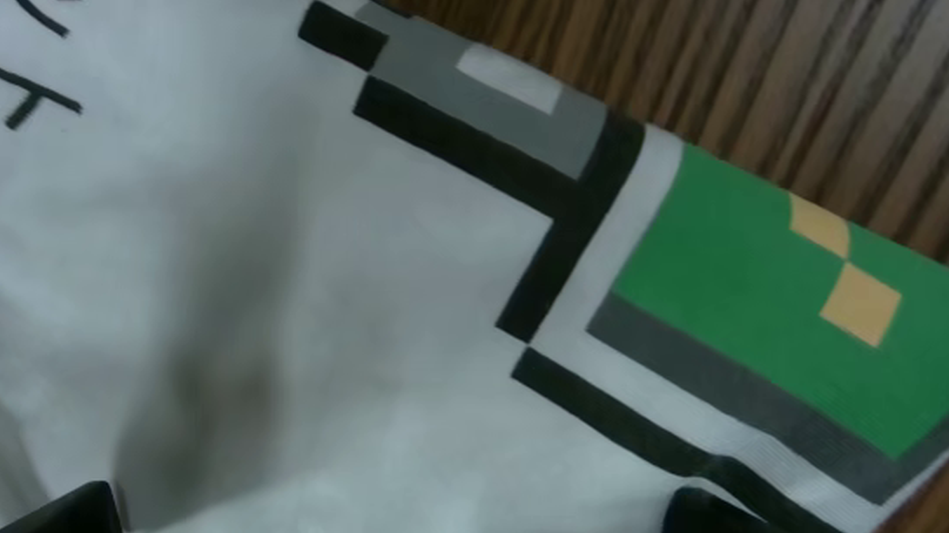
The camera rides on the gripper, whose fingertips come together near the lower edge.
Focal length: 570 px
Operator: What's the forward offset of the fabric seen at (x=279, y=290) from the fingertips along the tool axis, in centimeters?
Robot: Still 1.3 centimeters.
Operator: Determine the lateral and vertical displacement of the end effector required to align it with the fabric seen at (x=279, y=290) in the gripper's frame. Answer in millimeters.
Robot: Shift 20 millimeters left and 35 millimeters up.
